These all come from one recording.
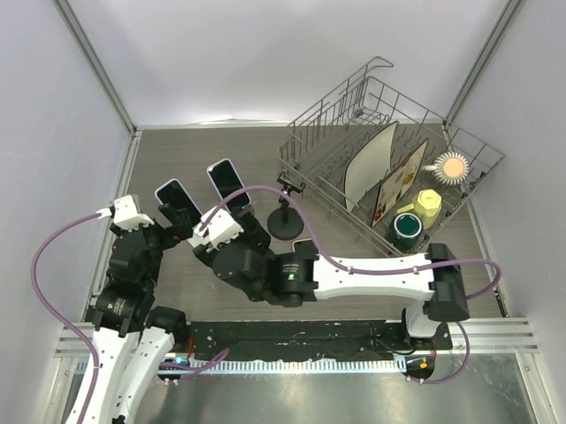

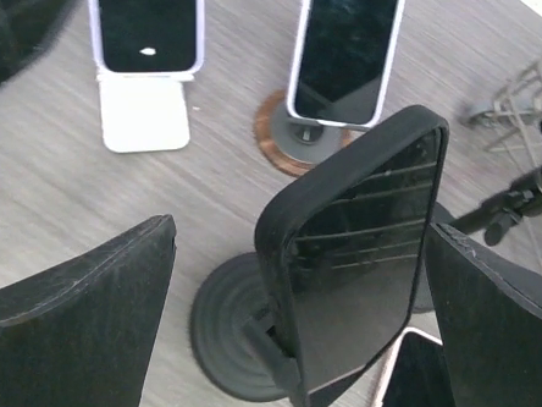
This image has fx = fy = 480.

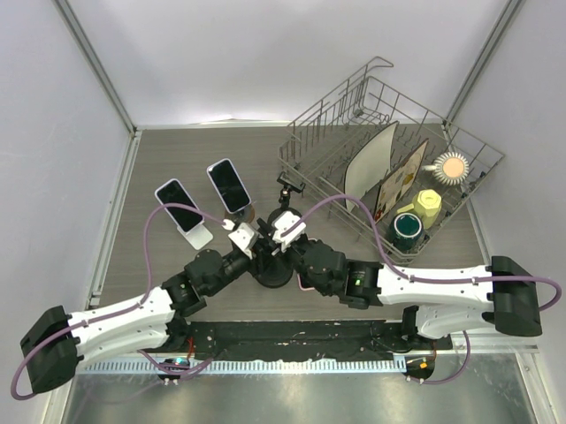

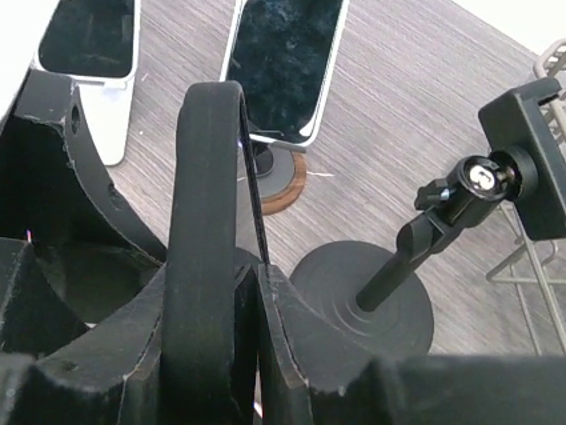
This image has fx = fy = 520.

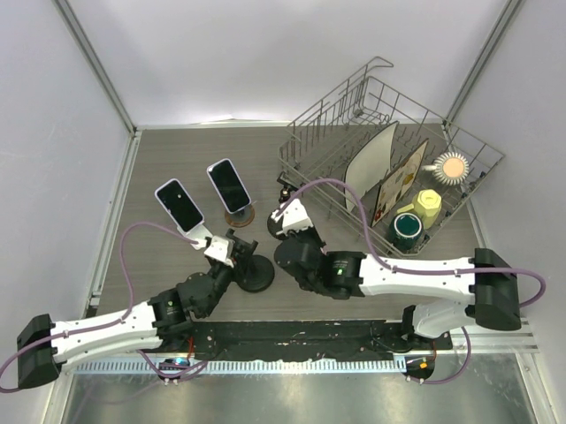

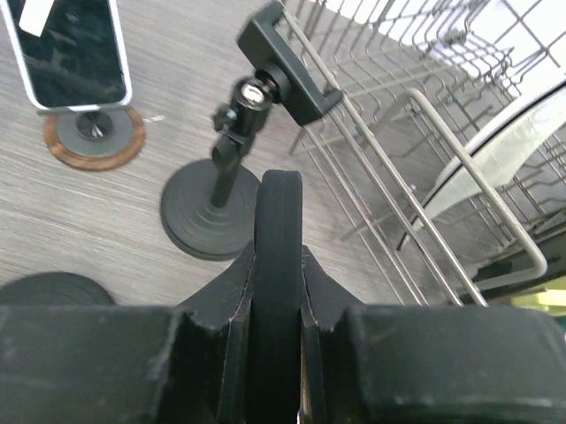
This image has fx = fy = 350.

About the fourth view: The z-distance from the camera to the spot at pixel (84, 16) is 36.4 centimeters.
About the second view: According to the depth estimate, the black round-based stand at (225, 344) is 35.6 centimeters from the camera.
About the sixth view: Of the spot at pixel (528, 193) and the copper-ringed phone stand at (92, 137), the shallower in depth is the copper-ringed phone stand at (92, 137).
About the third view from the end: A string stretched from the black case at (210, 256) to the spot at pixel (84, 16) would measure 33.5 centimeters.
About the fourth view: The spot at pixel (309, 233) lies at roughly 42.6 centimeters from the camera.
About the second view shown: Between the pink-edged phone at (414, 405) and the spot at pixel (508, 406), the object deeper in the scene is the pink-edged phone at (414, 405).
